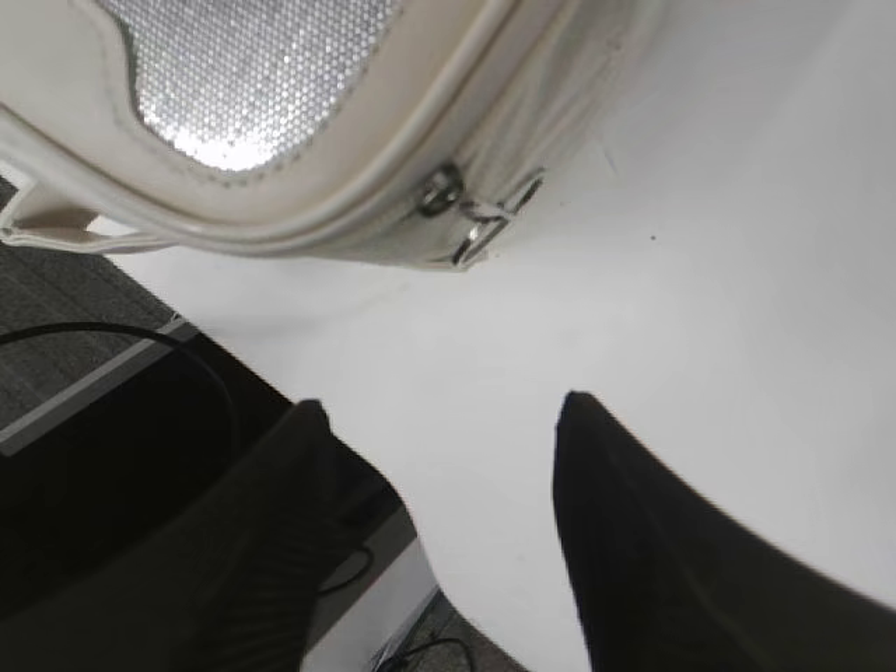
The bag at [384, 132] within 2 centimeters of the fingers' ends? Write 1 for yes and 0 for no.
0
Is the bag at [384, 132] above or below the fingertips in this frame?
above
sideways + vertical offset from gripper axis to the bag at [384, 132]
left: 0.9 centimeters and up: 5.3 centimeters
